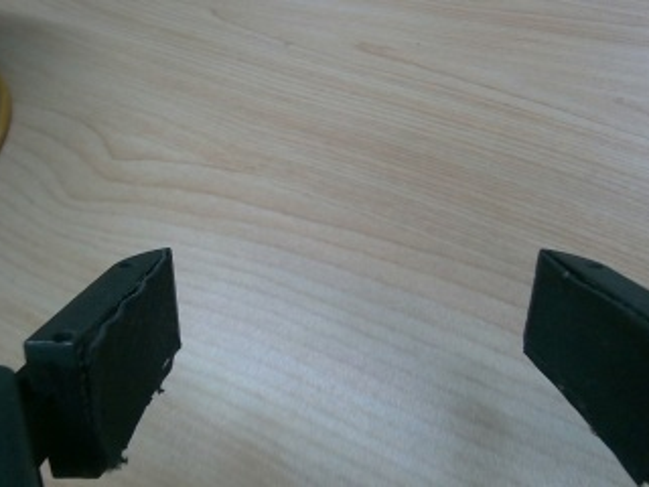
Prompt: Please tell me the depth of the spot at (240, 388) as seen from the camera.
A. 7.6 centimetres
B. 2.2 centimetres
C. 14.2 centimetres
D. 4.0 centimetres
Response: C

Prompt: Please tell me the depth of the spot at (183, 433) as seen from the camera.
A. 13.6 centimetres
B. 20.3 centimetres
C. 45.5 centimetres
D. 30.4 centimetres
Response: A

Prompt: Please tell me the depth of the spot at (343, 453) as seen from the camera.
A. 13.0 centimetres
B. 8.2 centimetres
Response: A

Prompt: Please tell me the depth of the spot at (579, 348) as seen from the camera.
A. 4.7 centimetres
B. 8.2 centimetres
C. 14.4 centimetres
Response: B

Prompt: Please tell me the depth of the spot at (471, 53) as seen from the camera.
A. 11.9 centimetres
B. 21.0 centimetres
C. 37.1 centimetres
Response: B

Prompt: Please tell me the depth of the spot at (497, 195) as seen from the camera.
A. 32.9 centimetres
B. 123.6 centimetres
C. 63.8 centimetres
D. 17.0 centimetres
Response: D

